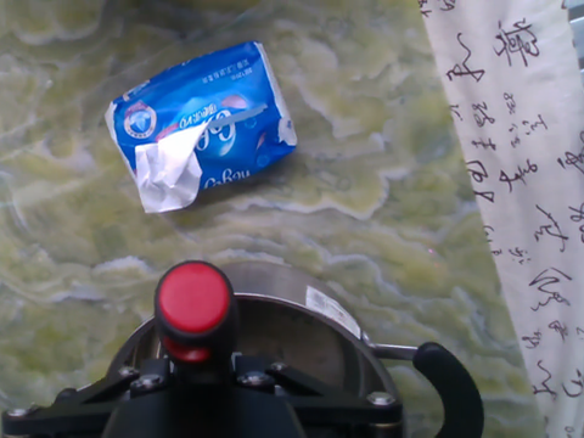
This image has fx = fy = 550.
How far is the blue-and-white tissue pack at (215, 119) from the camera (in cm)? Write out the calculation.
Physical size ≈ 14.2 cm
Edge pixels: (125, 160), (279, 91)
Apparent size = √((279 - 125)² + (160 - 91)²) = 169 px
Depth = focal length × physical size / apparent size = 550 × 14.2 / 169 = 46.2 cm
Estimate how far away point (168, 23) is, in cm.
47.7
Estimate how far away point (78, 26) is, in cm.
49.1
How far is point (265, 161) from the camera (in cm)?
46.5
